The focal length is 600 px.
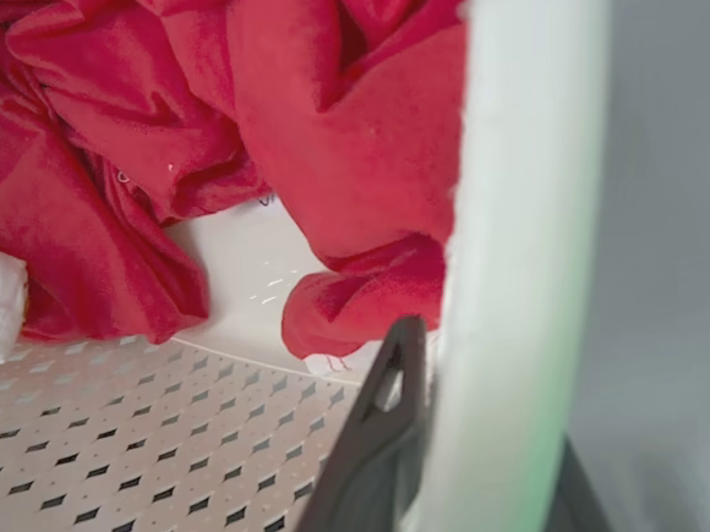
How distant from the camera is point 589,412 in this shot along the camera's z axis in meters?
0.422

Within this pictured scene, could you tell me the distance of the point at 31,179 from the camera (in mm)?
275

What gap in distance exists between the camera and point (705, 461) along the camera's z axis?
39.7cm

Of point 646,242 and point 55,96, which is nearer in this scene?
point 55,96

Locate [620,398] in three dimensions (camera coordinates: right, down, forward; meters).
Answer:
(0.193, 0.096, 0.412)

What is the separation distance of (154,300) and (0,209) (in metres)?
0.074

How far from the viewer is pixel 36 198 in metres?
0.276

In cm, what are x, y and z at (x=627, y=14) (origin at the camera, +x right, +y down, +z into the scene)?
(17.9, -16.8, 38.1)

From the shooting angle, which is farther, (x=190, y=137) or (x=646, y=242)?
(x=646, y=242)

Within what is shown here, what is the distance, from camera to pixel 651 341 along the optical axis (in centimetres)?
39.8

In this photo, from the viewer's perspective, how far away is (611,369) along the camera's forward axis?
41.2cm

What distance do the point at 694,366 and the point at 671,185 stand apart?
5.05 inches

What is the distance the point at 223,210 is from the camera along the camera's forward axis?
0.280 metres

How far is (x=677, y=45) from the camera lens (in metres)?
0.371

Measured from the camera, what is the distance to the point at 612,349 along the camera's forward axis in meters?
0.410

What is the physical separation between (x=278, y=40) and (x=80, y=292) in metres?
0.148

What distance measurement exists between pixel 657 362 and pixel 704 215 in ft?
0.352

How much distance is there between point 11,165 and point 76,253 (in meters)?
0.048

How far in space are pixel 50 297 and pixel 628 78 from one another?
359 mm

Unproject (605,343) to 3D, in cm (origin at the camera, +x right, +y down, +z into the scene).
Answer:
(18.0, 5.5, 41.2)
